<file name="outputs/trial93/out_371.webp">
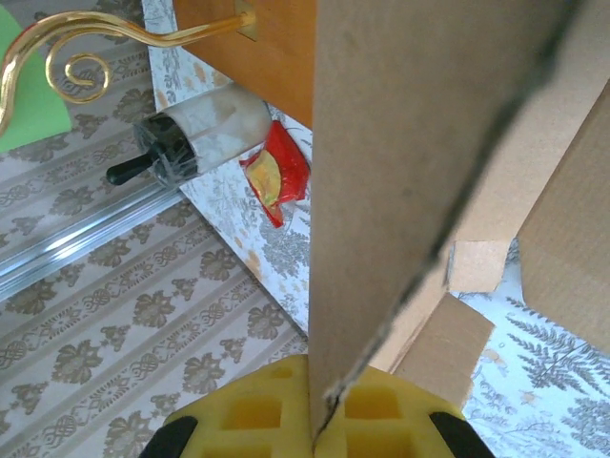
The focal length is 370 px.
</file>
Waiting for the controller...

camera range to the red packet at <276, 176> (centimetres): 34.5
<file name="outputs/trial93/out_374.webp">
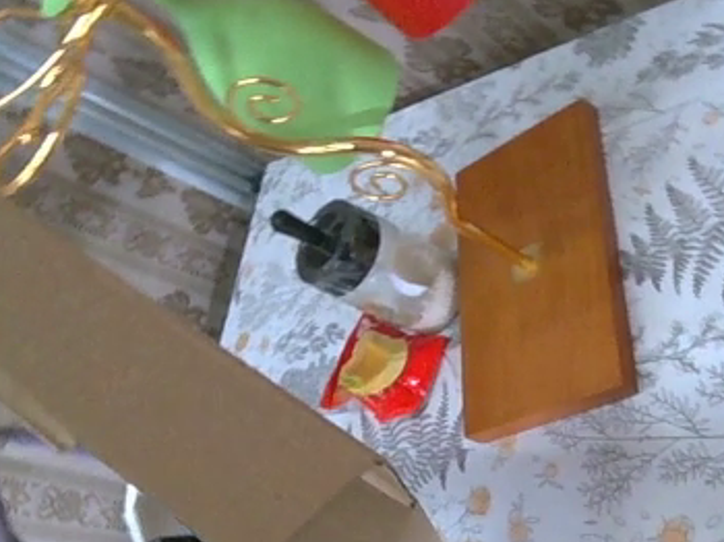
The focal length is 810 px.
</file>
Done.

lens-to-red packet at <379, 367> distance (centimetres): 58.3
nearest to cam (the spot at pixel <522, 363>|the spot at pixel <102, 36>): spot at pixel <522, 363>
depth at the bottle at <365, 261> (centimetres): 53.5
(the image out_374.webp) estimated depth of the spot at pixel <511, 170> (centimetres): 57.0
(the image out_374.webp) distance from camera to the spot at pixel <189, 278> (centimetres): 93.4
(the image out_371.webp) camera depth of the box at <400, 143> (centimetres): 4.8
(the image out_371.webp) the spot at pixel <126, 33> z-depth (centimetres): 22.3
